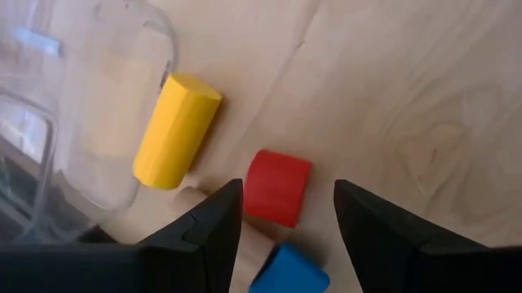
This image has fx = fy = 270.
[request] Sorting by position in the frame with the lowest in the image listed first, which of the blue block near <287, 273> or the red block near <277, 187> comes first?
(A) the blue block (B) the red block
[reply] A
[request] Reading the scene right to left like a line of text, which comes first, the yellow cylinder near <176, 130> or the red block near <277, 187>?
(A) the yellow cylinder (B) the red block
[reply] B
[request] Which way in the image should the blue block near <287, 273> be dragged so it ends up nearer the yellow cylinder near <176, 130>, right or left?
(A) right (B) left
[reply] B
